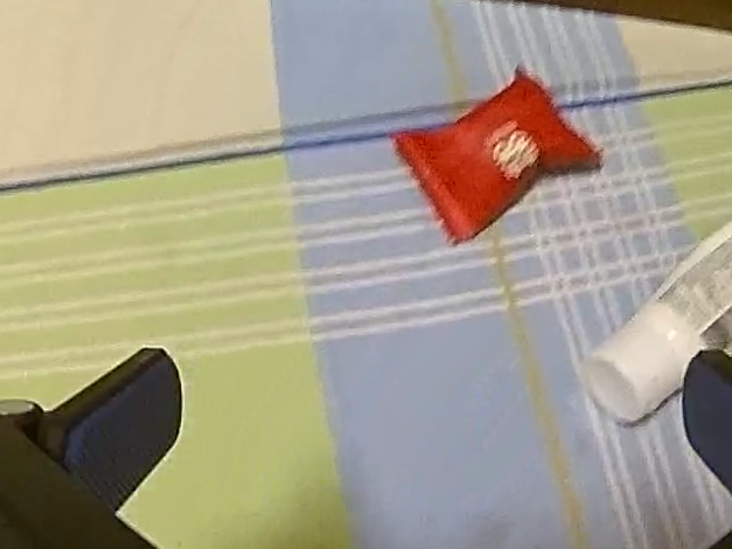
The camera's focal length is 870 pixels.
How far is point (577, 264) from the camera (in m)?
0.312
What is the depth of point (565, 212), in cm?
32.2
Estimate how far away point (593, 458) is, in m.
0.275
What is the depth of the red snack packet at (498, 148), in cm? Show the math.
True size ~ 5.9 cm
Edge pixels: (423, 192), (559, 114)
Apparent size = sqrt((559 - 423)**2 + (192 - 114)**2) = 157 px
Depth = focal length * true size / apparent size = 870 * 5.9 / 157 = 32.7 cm
